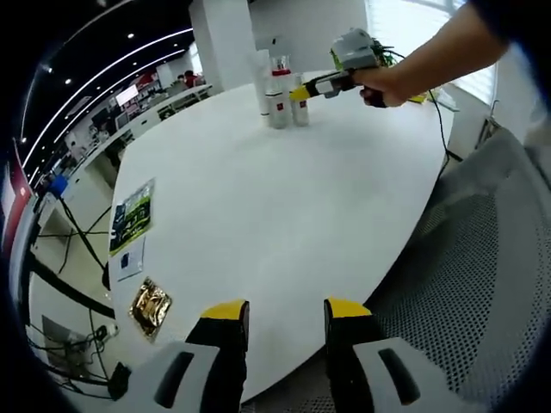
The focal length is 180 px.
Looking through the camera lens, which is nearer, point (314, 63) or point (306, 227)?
point (306, 227)

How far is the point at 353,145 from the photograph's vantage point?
294 millimetres

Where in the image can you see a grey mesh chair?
(465,267)

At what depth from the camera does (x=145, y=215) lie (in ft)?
0.819

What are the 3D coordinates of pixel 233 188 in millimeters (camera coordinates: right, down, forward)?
(-73, -42, 255)

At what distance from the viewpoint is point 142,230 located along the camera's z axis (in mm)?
230

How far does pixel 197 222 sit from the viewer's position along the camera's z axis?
0.733 feet

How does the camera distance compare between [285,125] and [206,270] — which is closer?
[206,270]

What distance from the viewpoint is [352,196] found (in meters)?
0.218

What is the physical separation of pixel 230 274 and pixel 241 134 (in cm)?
32.2

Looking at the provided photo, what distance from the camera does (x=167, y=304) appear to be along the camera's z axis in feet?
0.507

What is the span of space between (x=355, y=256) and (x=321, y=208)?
0.234ft

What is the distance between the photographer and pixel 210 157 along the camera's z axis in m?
0.328

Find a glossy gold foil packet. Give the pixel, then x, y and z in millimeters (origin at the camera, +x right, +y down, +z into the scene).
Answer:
[150, 305], at (-157, 103, 152)

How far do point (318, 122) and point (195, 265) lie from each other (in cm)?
37.5

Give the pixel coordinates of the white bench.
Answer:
(258, 198)

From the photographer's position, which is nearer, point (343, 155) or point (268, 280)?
point (268, 280)

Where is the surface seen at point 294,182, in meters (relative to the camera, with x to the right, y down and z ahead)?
(0.014, -0.048, 0.245)

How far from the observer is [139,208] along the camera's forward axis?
0.866 feet

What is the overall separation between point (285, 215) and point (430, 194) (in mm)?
221
